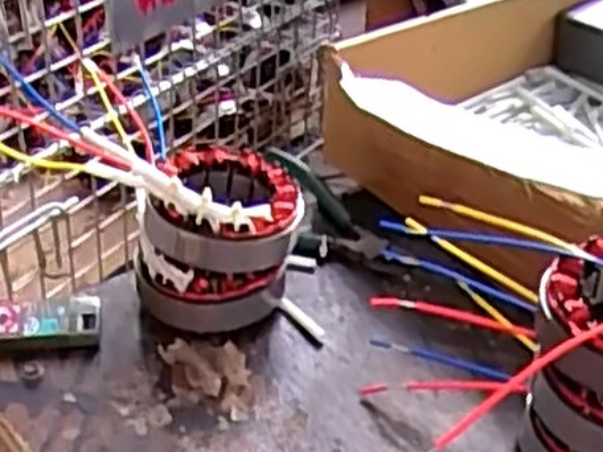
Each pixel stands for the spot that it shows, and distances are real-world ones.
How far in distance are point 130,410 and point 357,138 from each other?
25.4 centimetres

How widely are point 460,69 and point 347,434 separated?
360mm

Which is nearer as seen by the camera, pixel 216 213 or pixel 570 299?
pixel 570 299

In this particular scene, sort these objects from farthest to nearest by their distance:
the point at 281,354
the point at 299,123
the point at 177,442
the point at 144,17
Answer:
the point at 299,123 > the point at 144,17 > the point at 281,354 > the point at 177,442

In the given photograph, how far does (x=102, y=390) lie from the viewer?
52.3 centimetres

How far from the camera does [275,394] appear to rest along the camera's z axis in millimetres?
524

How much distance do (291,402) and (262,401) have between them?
0.051ft

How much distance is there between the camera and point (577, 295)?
435 millimetres

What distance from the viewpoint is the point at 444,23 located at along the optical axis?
0.710 m

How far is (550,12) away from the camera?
2.511ft

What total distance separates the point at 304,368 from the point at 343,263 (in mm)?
92

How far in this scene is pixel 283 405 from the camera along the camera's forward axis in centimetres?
51.8

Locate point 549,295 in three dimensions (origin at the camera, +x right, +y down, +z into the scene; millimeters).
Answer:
(111, 31, 438)

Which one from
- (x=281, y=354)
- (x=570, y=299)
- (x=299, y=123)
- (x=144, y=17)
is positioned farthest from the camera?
(x=299, y=123)

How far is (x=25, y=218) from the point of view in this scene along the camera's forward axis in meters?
1.078

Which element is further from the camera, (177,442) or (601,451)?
(177,442)

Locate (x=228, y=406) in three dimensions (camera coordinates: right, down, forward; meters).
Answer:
(-0.039, 0.095, 0.514)

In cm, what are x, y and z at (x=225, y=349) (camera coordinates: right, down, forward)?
(-4.3, 6.9, 54.7)

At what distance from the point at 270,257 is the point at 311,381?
0.074 m

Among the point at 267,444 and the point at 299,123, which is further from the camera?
the point at 299,123

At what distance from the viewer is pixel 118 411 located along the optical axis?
1.667ft

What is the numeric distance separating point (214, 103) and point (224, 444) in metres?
0.971

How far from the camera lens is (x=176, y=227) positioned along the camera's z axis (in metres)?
0.519
